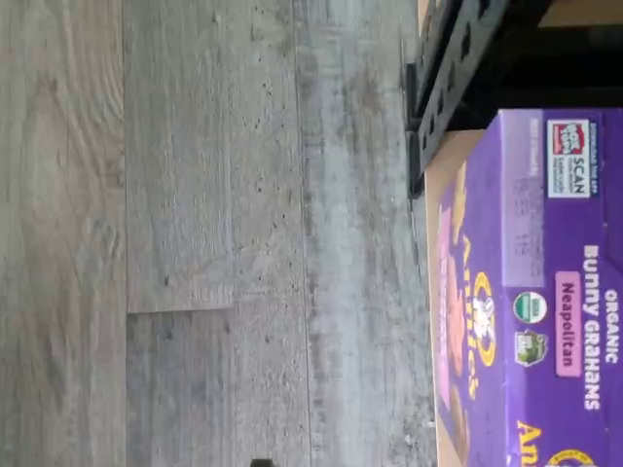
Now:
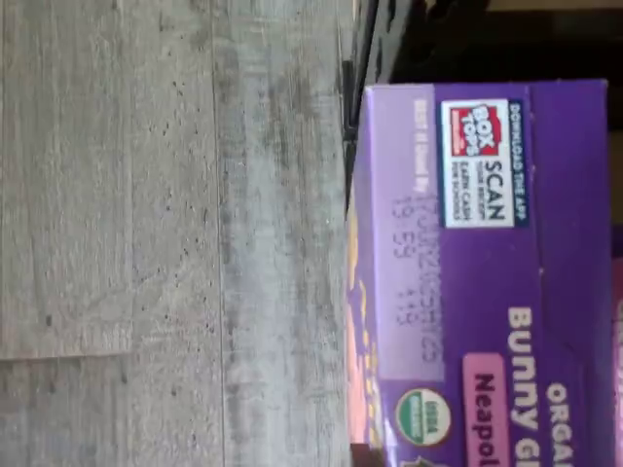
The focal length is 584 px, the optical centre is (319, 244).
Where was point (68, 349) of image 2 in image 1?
[182, 304]
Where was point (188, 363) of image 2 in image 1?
[278, 316]
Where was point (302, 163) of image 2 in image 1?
[370, 151]
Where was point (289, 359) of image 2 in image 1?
[361, 314]
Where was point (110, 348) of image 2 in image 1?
[215, 304]
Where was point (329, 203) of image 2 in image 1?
[394, 184]
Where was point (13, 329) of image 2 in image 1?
[137, 287]
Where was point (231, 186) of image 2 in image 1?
[311, 170]
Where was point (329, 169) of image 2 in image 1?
[394, 156]
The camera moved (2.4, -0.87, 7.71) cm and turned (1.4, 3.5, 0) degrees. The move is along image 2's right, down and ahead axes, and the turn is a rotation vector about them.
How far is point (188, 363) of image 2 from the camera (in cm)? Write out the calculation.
In image 1: (278, 316)
Lens distortion: small
With the camera's turn undone = (278, 316) rotated by (-1.4, -3.5, 0) degrees = (242, 331)
Disparity in x = 242 - 188 = 54 px
Pixels from centre = 242 - 319 = -77 px
Depth = (focal length * move right - pixels from centre * move ahead) / disparity = (584 * 2.4 - (-77) * 7.71) / 54 = (1401.6 - (-593.67)) / 54 = 1995.27 / 54 = 36.9 cm
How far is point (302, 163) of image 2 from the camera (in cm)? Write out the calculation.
In image 1: (370, 151)
Lens distortion: small
With the camera's turn undone = (370, 151) rotated by (-1.4, -3.5, 0) degrees = (334, 166)
Disparity in x = 334 - 302 = 32 px
Pixels from centre = 334 - 319 = 15 px
Depth = (focal length * move right - pixels from centre * move ahead) / disparity = (584 * 2.4 - 15 * 7.71) / 32 = (1401.6 - 115.65) / 32 = 1285.95 / 32 = 40.2 cm
